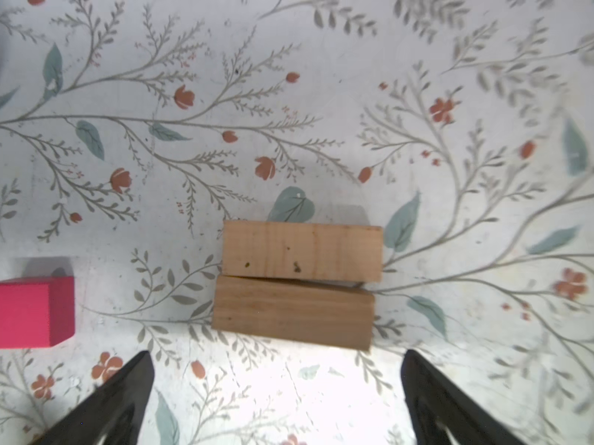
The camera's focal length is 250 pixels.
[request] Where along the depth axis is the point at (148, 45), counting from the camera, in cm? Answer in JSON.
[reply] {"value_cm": 13}
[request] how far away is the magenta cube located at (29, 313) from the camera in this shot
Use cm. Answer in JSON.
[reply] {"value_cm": 11}
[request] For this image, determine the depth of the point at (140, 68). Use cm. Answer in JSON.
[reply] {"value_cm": 13}
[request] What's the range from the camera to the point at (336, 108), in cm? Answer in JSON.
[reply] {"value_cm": 13}
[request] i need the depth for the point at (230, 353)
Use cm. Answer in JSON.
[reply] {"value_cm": 13}
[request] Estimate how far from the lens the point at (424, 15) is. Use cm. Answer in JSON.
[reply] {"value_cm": 14}
